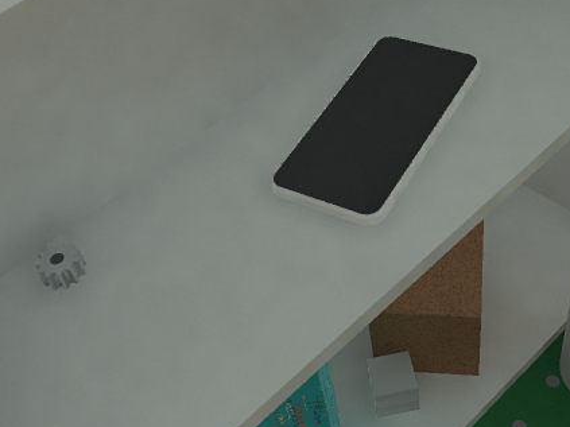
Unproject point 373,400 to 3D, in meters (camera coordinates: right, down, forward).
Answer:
(0.067, 0.140, 0.626)

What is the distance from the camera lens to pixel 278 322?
40.9cm

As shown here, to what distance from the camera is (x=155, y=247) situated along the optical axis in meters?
0.455

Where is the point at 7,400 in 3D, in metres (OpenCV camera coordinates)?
(-0.133, 0.090, 0.403)

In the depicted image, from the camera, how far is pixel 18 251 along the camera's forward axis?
0.456 meters

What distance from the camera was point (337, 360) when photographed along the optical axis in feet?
2.148

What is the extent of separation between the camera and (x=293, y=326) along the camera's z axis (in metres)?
0.406

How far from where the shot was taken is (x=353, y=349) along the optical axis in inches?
25.95

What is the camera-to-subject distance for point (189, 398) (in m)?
0.388

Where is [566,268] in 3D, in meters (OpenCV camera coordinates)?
(0.228, 0.045, 0.679)

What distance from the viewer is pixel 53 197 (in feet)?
1.494

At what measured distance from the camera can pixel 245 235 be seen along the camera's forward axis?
1.478 ft
